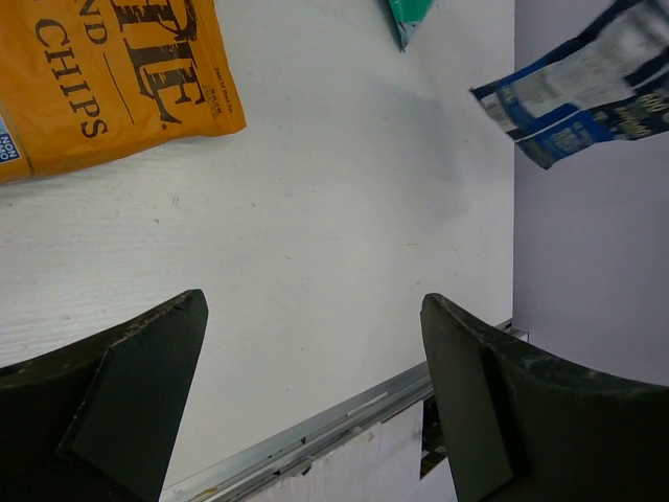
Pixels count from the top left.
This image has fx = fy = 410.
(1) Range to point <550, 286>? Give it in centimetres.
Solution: About 77.0 cm.
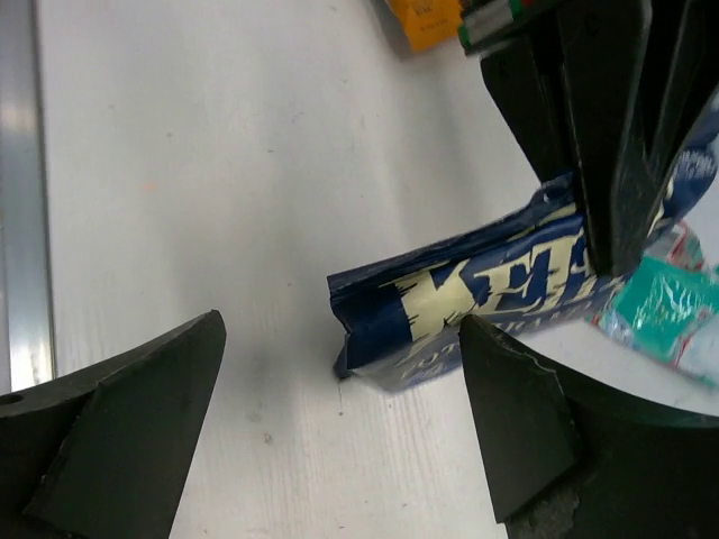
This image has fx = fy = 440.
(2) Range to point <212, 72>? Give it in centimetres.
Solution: About 30.7 cm.
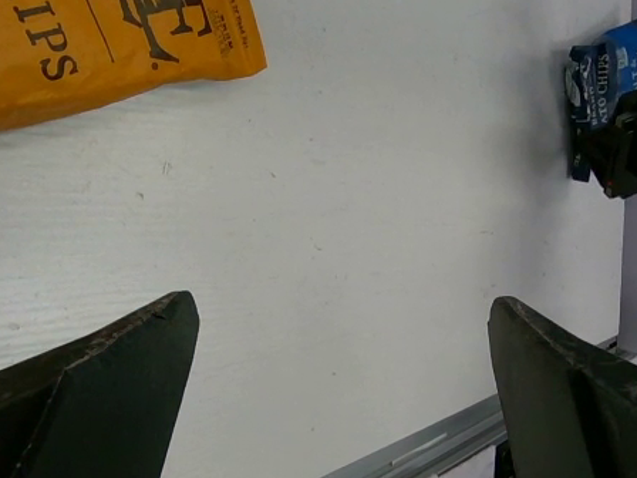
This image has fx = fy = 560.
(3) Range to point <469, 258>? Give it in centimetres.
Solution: About 47.5 cm.
